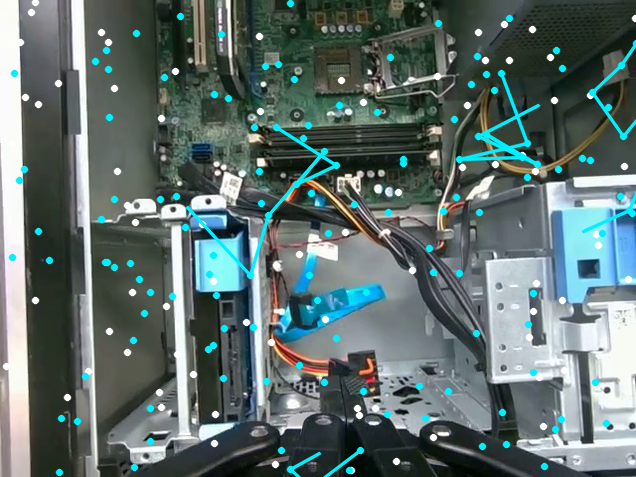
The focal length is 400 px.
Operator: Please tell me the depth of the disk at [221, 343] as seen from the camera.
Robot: 20.0 cm
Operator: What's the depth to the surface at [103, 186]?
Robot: 24.4 cm
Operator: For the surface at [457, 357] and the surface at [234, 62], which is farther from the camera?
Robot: the surface at [457, 357]
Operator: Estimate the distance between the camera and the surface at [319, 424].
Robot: 11.1 cm
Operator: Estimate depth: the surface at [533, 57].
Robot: 28.2 cm
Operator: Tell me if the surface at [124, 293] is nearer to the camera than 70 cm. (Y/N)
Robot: Y
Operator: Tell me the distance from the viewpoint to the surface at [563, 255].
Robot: 18.6 cm
